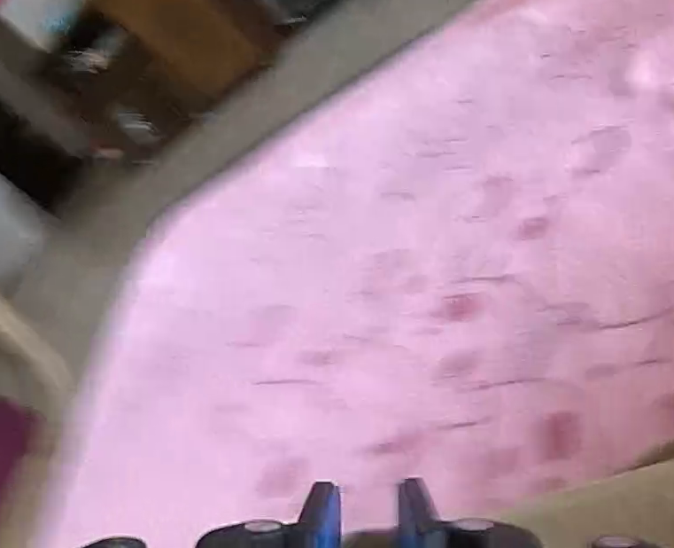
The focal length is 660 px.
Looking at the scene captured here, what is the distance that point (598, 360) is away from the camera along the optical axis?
0.185 m

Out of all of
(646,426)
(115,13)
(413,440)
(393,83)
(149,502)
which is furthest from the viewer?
(115,13)

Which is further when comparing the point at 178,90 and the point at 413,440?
the point at 178,90

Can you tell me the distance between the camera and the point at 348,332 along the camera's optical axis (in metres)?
0.272

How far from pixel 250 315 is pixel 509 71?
0.181m

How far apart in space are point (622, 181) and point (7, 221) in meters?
3.398

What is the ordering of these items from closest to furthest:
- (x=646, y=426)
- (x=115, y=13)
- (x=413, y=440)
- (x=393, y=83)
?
(x=646, y=426), (x=413, y=440), (x=393, y=83), (x=115, y=13)

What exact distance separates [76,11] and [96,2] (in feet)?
0.401

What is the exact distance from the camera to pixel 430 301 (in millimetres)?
252

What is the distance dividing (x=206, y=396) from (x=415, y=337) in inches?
4.77

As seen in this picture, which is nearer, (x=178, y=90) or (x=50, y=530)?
(x=50, y=530)

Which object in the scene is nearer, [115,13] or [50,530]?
[50,530]

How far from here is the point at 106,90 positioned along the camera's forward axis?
221.5cm

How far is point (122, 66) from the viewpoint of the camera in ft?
7.030

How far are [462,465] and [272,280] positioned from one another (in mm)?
169

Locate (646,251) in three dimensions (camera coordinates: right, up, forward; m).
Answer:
(0.099, 0.009, 0.196)

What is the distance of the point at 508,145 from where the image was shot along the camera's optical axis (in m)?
0.280

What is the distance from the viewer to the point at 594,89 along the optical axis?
0.265m

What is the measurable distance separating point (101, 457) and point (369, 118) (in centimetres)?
24.6

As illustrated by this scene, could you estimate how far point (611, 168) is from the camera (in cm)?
22.8

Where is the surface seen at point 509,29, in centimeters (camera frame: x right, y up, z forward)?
(9.4, 13.9, 34.5)

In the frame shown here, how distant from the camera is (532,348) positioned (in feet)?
0.671

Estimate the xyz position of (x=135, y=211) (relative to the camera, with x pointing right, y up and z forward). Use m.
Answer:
(-0.670, 0.215, 2.127)
